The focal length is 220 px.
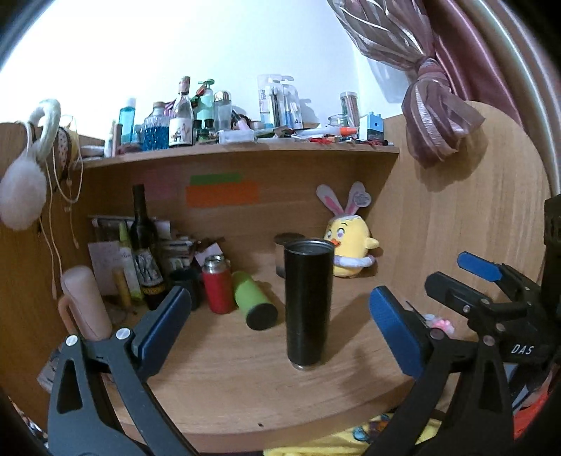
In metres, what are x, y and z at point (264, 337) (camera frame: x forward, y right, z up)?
(0.380, -0.029, -0.215)

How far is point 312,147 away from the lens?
0.408 meters

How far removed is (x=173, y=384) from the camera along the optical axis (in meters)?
0.242

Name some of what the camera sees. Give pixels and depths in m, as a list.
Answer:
- green bottle [253, 303]: 0.396 m
- red flask [218, 288]: 0.434 m
- dark wine bottle [143, 246]: 0.399 m
- tall black cup [307, 301]: 0.254 m
- cluttered shelf [245, 148]: 0.380 m
- wooden desk [224, 379]: 0.272 m

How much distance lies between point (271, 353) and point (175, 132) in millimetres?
462

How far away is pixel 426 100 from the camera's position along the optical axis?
0.238 metres

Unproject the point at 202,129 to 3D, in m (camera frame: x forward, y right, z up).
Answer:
(0.430, -0.175, 0.222)

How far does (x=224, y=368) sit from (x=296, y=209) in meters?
0.494

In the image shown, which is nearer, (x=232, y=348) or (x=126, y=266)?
(x=232, y=348)

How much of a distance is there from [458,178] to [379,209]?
0.920ft

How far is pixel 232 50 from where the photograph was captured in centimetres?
50.8

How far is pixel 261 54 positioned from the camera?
1.752 ft

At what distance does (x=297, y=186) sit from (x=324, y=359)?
0.485 metres

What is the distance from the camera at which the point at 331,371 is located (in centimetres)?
28.4

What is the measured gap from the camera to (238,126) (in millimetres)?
482

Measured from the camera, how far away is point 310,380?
0.271 metres

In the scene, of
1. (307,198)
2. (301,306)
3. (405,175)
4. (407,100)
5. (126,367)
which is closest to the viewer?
(126,367)

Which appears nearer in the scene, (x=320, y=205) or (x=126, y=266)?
(x=126, y=266)
